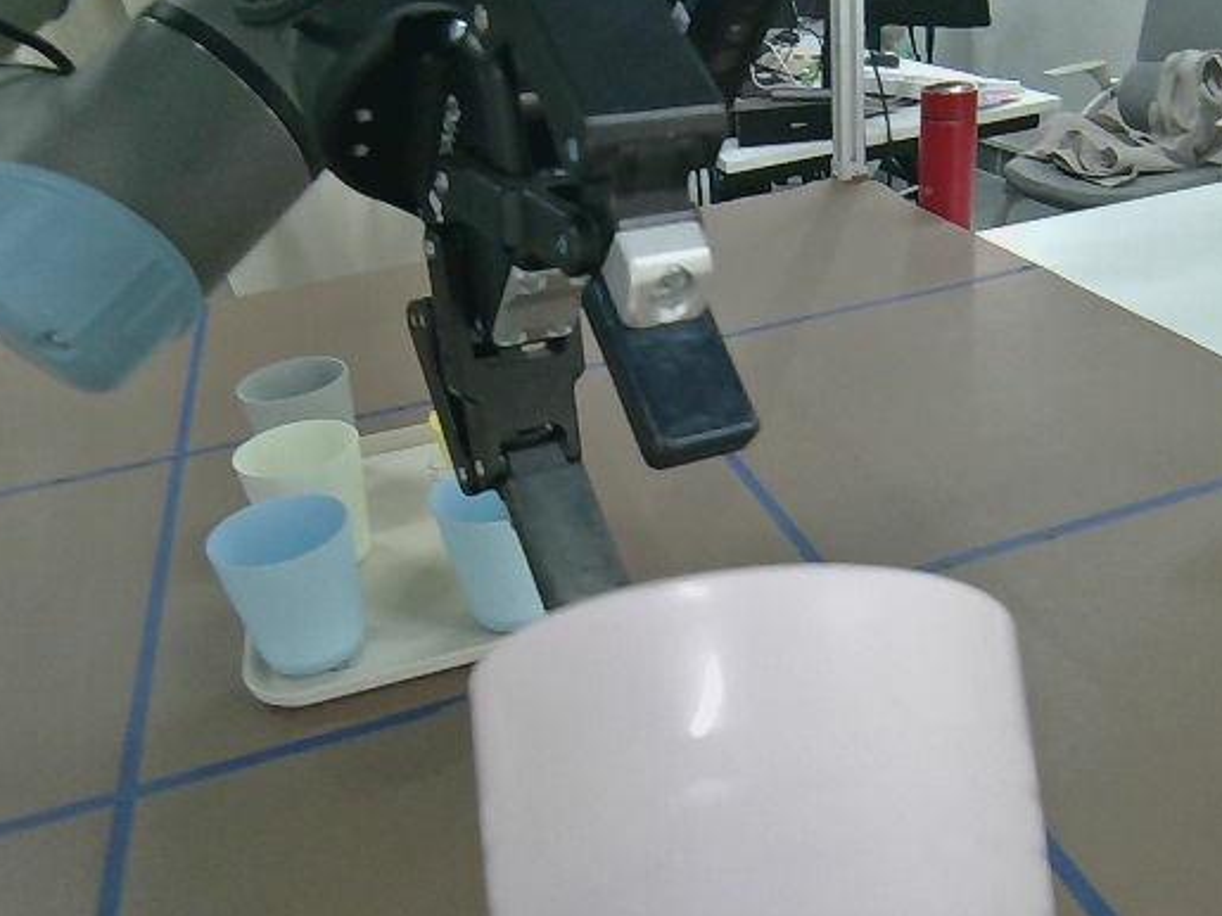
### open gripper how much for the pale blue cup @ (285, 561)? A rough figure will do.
7 centimetres

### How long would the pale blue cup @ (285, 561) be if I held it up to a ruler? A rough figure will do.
10 centimetres

